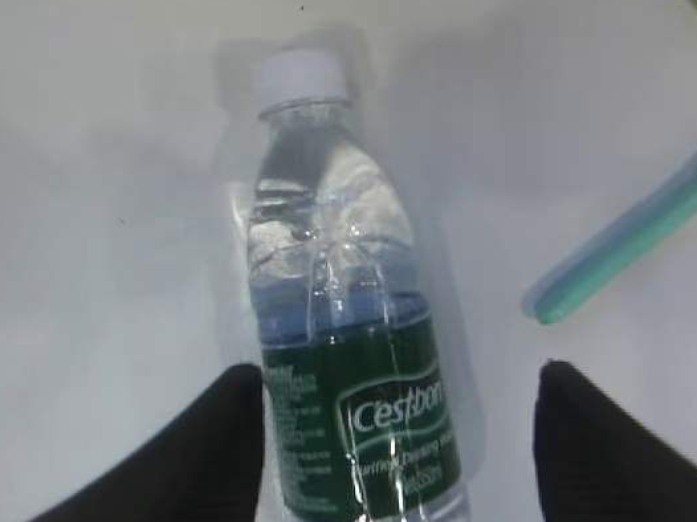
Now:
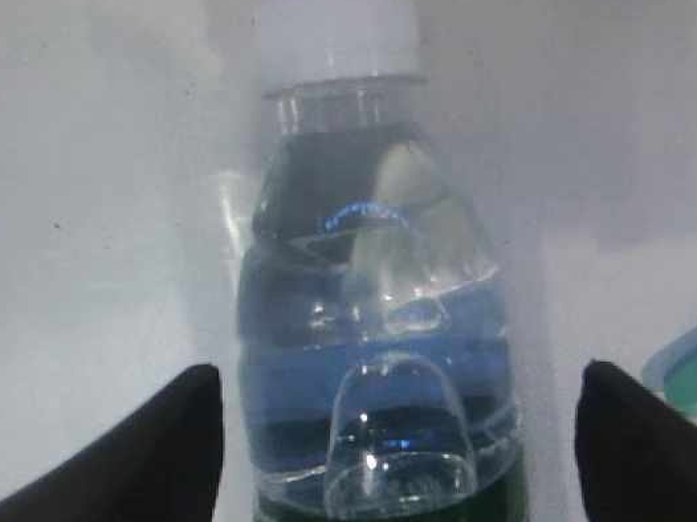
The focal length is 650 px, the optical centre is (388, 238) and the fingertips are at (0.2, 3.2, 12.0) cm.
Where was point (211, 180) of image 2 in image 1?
[222, 190]
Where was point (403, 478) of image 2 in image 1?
[352, 314]
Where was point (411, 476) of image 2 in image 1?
[357, 313]
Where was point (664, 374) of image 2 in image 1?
[535, 303]
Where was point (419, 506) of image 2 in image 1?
[362, 330]
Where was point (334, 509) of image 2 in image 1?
[313, 340]
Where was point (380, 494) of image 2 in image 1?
[339, 324]
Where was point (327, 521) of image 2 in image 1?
[310, 348]
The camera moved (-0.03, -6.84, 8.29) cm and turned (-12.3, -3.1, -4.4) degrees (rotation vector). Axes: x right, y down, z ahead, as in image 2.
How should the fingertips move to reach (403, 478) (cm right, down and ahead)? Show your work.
In image 1: (352, 314)
Lens distortion: small
With the camera's turn undone = (352, 314) rotated by (12.3, 3.1, 4.4) degrees = (387, 172)
Shift in y = 172 - 478 = -306 px
Pixels from centre = 172 - 238 = -66 px
Depth = (focal length * move down - pixels from centre * move ahead) / shift = (650 * (-6.84) - (-66) * 8.29) / (-306) = (-4446 - (-547.14)) / (-306) = -3898.86 / (-306) = 12.7 cm
Right of the camera = (x - centre x) * depth / focal length = (403 - 388) * 12.7 / 650 = 0.3 cm
Down from the camera = (y - centre y) * depth / focal length = (478 - 238) * 12.7 / 650 = 4.7 cm
Offset = (right, down, depth) - fingertips = (0.3, 4.7, 12.7) - (0.2, 3.2, 12.0) = (0.1, 1.5, 0.7) cm
Would closing now pinch that exact spot? maybe
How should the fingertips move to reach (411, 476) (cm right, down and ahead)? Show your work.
In image 1: (357, 313)
Lens distortion: small
With the camera's turn undone = (357, 313) rotated by (12.3, 3.1, 4.4) degrees = (392, 172)
Shift in y = 172 - 476 = -304 px
Pixels from centre = 172 - 238 = -66 px
Depth = (focal length * move down - pixels from centre * move ahead) / shift = (650 * (-6.84) - (-66) * 8.29) / (-304) = (-4446 - (-547.14)) / (-304) = -3898.86 / (-304) = 12.8 cm
Right of the camera = (x - centre x) * depth / focal length = (411 - 388) * 12.8 / 650 = 0.5 cm
Down from the camera = (y - centre y) * depth / focal length = (476 - 238) * 12.8 / 650 = 4.7 cm
Offset = (right, down, depth) - fingertips = (0.5, 4.7, 12.8) - (0.2, 3.2, 12.0) = (0.3, 1.5, 0.8) cm
Would closing now pinch that exact spot? maybe
